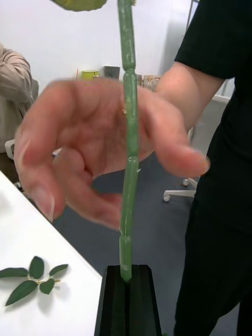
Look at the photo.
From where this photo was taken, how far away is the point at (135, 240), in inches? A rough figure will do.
57 in, roughly.
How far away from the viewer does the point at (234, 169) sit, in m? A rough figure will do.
Approximately 0.40 m.
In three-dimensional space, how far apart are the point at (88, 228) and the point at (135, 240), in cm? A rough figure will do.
Close to 35 cm.
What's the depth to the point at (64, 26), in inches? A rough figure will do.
81 in or so.
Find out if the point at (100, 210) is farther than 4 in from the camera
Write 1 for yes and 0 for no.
1
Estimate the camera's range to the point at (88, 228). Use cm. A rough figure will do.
Its depth is about 152 cm.
